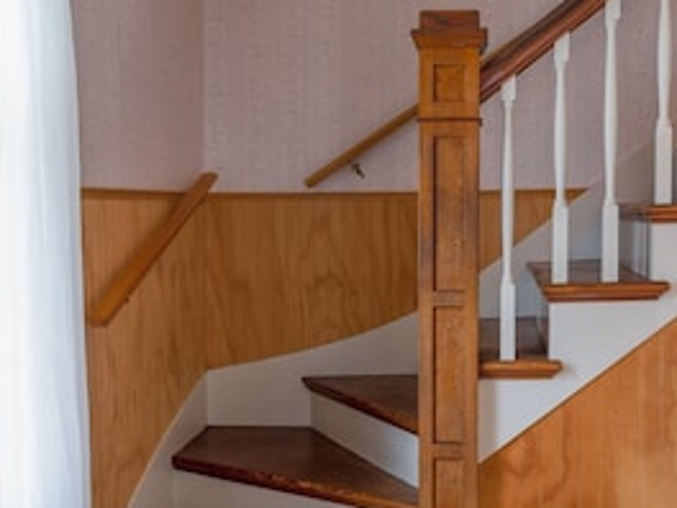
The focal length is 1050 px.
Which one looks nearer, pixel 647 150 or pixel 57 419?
pixel 57 419

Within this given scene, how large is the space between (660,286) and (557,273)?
10.1 inches

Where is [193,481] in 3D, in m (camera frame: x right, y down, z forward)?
(-0.45, 0.71, 3.25)

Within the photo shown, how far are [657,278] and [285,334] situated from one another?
152 cm

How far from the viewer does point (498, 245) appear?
3.75 metres

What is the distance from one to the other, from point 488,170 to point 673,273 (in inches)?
45.1

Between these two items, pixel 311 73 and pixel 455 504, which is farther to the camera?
pixel 311 73

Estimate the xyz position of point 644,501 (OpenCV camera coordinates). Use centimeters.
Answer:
(80, 65, 272)

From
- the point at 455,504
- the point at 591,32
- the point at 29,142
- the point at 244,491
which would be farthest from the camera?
the point at 591,32

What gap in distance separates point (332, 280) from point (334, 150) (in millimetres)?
476

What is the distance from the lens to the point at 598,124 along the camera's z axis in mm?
3721

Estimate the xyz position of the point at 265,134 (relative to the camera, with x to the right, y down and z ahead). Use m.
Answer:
(-0.27, -0.43, 3.86)

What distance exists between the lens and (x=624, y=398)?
271 cm

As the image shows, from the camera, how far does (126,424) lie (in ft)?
9.53

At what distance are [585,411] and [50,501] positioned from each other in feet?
4.54

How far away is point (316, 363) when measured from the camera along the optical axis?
3781mm

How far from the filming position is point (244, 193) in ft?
12.6

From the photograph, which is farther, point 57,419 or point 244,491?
point 244,491

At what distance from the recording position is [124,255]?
2.94 metres

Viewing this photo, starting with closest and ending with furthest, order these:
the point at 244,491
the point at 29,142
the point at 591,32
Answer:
the point at 29,142, the point at 244,491, the point at 591,32

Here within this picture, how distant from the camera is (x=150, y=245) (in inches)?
123

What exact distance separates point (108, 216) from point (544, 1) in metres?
1.83

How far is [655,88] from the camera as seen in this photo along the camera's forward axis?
370 cm
